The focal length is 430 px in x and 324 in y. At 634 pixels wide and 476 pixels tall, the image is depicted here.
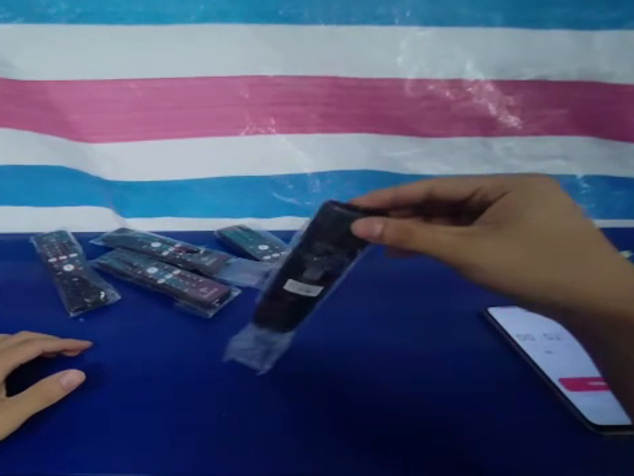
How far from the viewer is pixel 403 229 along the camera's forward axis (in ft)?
0.904

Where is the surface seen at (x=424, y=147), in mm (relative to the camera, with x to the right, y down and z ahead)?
(116, -137, 608)

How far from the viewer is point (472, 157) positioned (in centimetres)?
62.9

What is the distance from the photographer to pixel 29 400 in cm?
23.0

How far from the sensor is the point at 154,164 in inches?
19.12

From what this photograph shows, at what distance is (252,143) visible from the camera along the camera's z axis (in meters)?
0.519

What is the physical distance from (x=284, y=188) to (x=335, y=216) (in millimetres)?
278

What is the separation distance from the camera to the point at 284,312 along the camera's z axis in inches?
13.47

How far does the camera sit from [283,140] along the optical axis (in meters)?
0.536

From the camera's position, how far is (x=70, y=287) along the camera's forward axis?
15.29 inches

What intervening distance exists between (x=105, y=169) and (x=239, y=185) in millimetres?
162

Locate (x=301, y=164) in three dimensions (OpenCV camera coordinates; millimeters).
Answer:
(-23, -115, 561)

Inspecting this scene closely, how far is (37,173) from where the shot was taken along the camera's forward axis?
0.462m

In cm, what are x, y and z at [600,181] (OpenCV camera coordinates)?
(33.5, -8.3, 70.2)

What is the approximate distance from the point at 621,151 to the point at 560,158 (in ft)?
0.194
